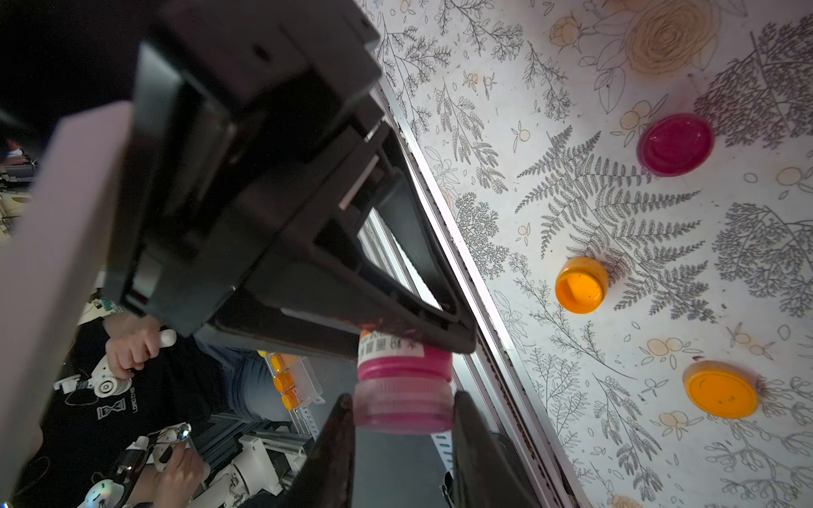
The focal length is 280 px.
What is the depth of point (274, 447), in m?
0.764
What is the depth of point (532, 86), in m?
0.220
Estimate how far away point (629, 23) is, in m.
0.179
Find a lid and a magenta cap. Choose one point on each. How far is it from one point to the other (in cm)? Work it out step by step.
Lid: pixel (721, 392), depth ≈ 19.0 cm
Magenta cap: pixel (676, 143), depth ≈ 15.9 cm
Offset across the image ≈ 15.7 cm
Depth offset = 19.0 − 15.9 = 3.1 cm
Straight-line distance = √(offset across the image² + depth offset²) = √(15.7² + 3.1²) = 16.0 cm
